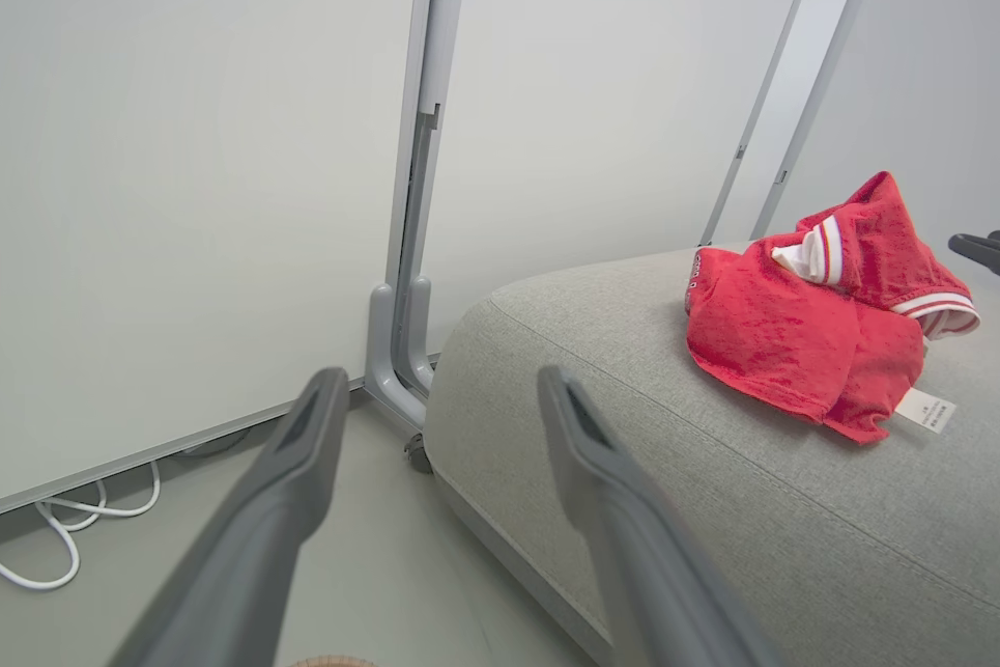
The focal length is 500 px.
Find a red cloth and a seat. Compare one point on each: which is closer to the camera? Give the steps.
Red cloth: at (816, 306), depth: about 37.6 cm
Seat: at (908, 550), depth: about 29.4 cm
Depths: 29.4 < 37.6
Answer: seat
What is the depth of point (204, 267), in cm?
56.8
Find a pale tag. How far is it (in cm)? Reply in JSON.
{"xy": [921, 408], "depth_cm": 38.9}
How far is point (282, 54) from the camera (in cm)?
52.4
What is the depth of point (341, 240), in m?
0.679
